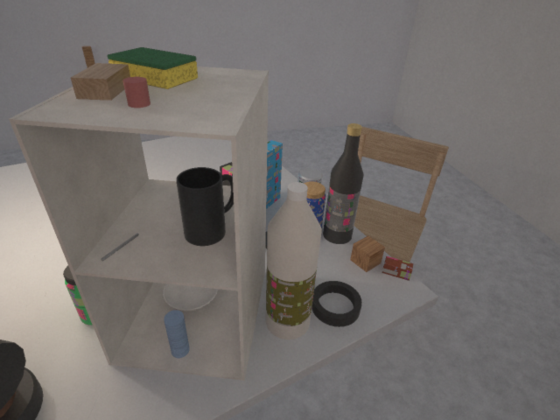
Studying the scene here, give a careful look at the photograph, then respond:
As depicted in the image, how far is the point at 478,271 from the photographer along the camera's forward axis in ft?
7.275

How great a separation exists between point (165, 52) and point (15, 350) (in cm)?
47.1

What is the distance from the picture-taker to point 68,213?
480 millimetres

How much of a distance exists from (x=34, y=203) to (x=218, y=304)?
0.664m

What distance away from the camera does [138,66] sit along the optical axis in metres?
0.480

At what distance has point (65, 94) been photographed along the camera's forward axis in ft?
1.474

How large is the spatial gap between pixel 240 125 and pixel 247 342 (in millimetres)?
382

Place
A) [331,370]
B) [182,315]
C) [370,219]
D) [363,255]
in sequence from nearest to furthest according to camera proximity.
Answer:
[182,315] < [363,255] < [331,370] < [370,219]

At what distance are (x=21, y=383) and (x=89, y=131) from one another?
40.7cm

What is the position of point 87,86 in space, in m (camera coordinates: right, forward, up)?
(-0.226, 0.427, 0.146)

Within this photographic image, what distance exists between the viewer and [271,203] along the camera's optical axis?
1.055 meters

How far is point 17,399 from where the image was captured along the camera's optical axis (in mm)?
544

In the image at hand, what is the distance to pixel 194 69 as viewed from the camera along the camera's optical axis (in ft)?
1.681

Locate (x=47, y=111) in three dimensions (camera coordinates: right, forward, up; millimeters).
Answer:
(-256, 399, 108)

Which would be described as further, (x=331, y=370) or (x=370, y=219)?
(x=370, y=219)

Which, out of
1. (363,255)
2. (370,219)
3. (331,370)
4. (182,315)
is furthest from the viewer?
(370,219)

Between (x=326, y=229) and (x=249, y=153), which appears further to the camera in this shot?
(x=326, y=229)

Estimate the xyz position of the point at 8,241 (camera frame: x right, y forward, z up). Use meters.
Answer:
(-0.663, 0.885, -0.078)

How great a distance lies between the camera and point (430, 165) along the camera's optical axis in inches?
68.16

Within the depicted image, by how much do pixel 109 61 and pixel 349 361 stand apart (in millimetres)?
1599

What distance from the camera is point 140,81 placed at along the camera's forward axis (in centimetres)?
40.7

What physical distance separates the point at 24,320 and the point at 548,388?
2006mm

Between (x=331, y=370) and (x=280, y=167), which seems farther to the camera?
(x=331, y=370)
